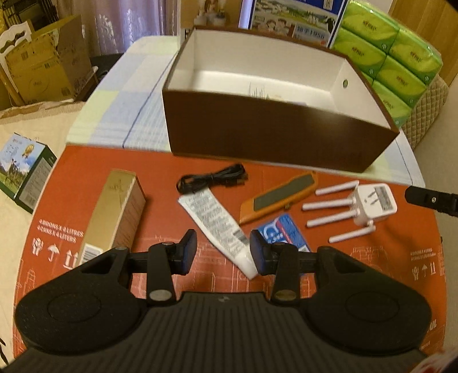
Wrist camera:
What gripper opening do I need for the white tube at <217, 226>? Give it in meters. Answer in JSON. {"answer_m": 0.041}
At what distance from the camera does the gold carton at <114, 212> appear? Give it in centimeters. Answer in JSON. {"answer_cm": 20.1}
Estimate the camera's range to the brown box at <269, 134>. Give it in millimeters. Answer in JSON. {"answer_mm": 269}
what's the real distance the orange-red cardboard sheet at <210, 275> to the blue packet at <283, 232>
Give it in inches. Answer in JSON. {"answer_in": 3.9}
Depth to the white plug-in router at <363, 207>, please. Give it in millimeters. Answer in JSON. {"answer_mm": 266}
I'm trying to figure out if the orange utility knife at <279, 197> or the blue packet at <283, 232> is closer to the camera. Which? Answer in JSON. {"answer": "blue packet"}
